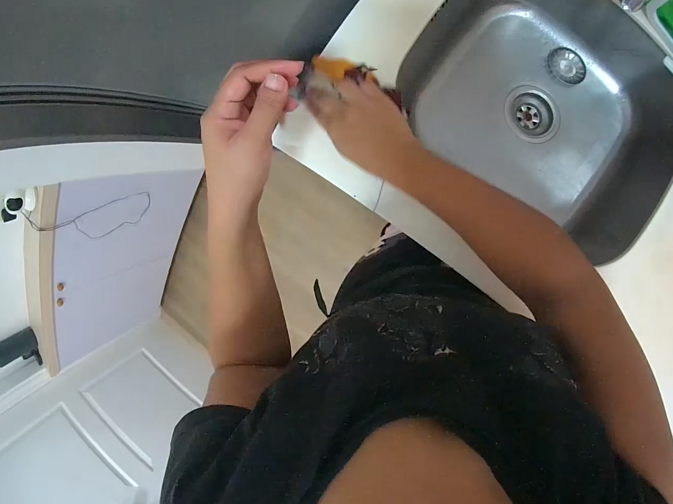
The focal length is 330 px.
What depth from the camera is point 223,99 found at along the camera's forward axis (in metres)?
0.200

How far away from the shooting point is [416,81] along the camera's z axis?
1.580ft

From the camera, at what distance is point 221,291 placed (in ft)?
0.914

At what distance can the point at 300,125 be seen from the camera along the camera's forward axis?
387mm

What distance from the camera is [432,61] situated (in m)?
0.471

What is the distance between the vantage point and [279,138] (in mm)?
403

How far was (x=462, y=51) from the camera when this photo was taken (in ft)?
1.509

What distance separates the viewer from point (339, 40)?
348 millimetres

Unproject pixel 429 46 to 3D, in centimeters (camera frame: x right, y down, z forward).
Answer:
(15.3, -35.8, 46.0)

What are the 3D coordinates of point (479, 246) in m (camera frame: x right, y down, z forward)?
(0.138, -0.007, 0.293)

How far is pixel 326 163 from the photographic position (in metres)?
0.391

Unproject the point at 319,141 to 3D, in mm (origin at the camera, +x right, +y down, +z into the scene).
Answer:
(-22, -137, 386)
